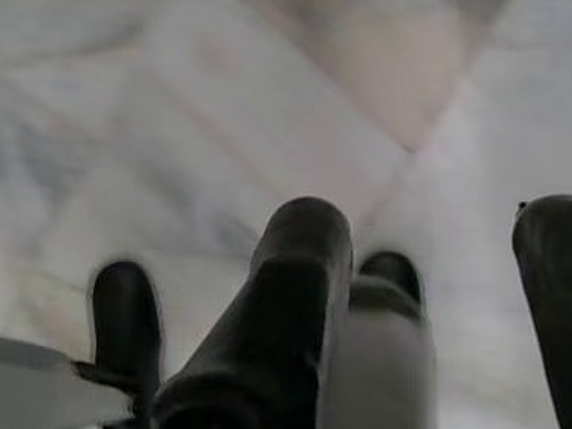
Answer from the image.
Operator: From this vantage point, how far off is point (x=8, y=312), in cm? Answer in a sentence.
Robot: The camera is separated from point (x=8, y=312) by 68.7 cm.
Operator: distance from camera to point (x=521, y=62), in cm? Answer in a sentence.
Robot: The camera sees point (x=521, y=62) at a depth of 56.4 cm.
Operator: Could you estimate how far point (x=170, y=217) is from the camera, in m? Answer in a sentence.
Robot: Point (x=170, y=217) is at a depth of 0.644 m.
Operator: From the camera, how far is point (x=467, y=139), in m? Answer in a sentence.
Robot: The distance between the lens and point (x=467, y=139) is 0.578 m.
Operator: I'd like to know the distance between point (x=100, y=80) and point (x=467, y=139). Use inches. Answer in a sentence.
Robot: The Euclidean distance from point (x=100, y=80) to point (x=467, y=139) measures 15.2 in.
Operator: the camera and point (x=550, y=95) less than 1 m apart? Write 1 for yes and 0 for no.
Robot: 1
